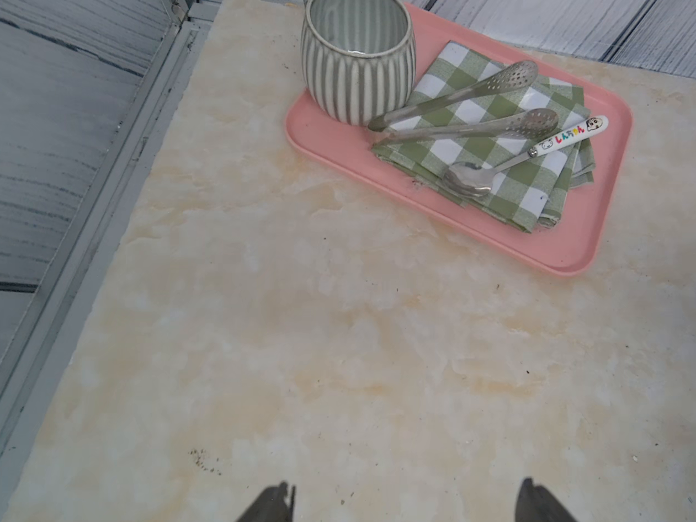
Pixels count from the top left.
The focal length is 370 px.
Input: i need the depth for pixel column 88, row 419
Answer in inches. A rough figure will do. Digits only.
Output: 11
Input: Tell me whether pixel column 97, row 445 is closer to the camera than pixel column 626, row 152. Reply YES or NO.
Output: YES
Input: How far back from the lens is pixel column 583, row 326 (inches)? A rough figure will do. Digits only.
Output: 11
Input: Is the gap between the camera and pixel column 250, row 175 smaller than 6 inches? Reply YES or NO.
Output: NO
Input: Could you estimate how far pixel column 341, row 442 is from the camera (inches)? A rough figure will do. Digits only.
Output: 10
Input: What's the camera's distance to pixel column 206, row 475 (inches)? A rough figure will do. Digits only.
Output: 10
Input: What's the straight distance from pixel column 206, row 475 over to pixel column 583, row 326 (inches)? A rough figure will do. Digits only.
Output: 12
